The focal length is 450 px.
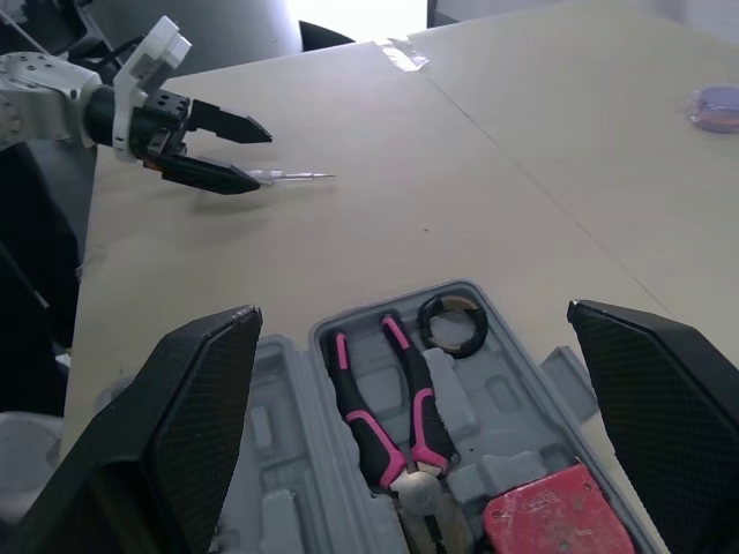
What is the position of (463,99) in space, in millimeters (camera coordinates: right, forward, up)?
(113, 556, 218)

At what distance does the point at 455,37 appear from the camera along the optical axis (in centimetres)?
70.4

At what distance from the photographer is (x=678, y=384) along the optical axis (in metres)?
0.07

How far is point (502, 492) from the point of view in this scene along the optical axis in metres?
0.22

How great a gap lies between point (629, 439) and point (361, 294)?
26.4 cm

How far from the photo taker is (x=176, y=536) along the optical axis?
0.06 meters

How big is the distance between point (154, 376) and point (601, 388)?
0.274 ft

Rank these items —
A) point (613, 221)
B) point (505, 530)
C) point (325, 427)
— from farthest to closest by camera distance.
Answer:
1. point (613, 221)
2. point (325, 427)
3. point (505, 530)

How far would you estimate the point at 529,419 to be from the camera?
0.833 feet

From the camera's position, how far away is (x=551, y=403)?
25.3 cm

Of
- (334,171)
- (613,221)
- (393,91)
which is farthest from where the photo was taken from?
(393,91)

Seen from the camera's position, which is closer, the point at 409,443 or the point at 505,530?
the point at 505,530

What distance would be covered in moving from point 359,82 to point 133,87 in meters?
0.32

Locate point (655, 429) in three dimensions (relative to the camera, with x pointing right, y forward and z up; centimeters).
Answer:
(4.6, 7.3, -2.5)

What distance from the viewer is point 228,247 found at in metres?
0.38

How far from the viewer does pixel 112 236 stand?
15.64 inches

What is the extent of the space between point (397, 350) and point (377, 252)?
11.0cm

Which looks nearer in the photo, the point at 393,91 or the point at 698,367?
the point at 698,367

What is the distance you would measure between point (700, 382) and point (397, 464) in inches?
7.47

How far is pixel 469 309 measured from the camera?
0.30 metres

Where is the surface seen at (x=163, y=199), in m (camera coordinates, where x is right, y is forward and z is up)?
(-0.200, 0.431, 0.074)

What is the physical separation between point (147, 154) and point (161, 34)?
3.66 inches
